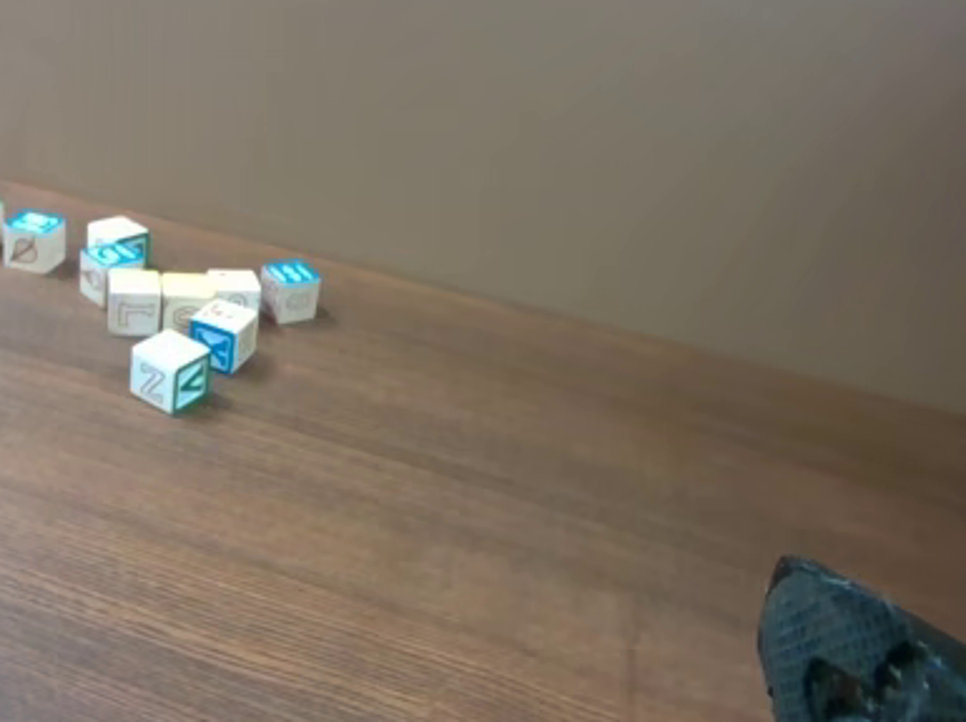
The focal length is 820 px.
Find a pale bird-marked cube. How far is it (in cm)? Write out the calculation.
Location: (169, 369)
Edge pixels: (170, 332), (170, 412)
Size in the image = 412 - 332 = 80 px
Real size ≈ 4.3 cm
Distance = focal length * real size / size in the image = 820 * 4.3 / 80 = 44.1 cm
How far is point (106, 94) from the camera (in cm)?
64.1
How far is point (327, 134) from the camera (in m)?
0.62
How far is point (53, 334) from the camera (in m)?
0.48
